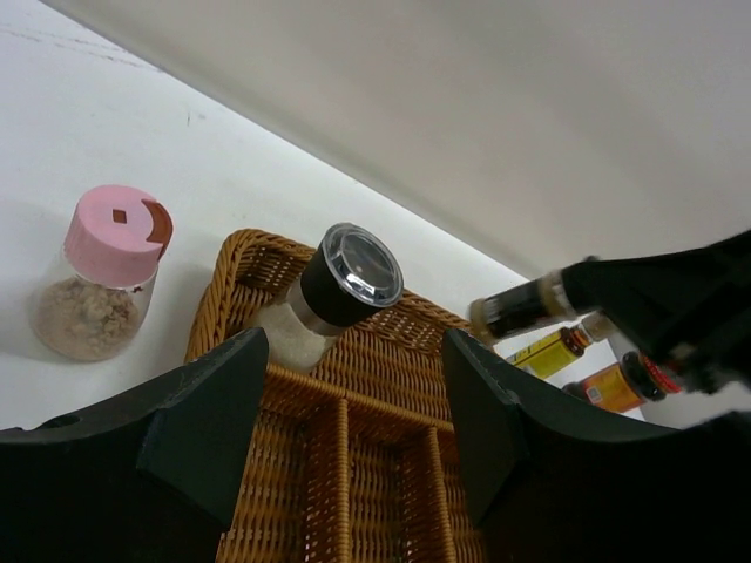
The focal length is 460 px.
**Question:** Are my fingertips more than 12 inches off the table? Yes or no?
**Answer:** no

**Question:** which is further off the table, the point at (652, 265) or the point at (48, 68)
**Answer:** The point at (652, 265) is higher.

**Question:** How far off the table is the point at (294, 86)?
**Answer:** It's 2.1 inches up.

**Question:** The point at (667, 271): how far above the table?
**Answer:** Its height is 9.9 inches.

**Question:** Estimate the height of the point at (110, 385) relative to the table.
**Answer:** It's 0.0 inches up.

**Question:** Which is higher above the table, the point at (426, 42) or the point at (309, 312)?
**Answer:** The point at (426, 42) is higher.

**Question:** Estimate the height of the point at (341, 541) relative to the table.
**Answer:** Its height is 2.3 inches.

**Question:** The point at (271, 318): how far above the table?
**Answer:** It's 2.3 inches up.

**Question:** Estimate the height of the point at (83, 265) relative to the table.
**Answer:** It's 3.2 inches up.

